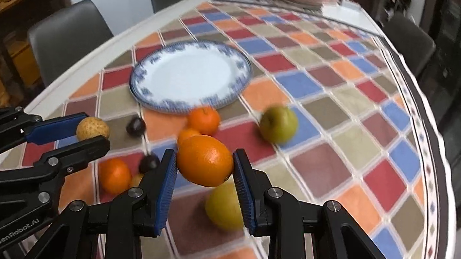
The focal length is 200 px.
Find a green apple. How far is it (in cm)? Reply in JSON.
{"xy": [278, 125], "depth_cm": 21.4}
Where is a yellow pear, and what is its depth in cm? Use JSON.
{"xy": [223, 206], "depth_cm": 14.9}
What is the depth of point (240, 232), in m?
0.164
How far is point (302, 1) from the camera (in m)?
0.659
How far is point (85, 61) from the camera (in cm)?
44.7
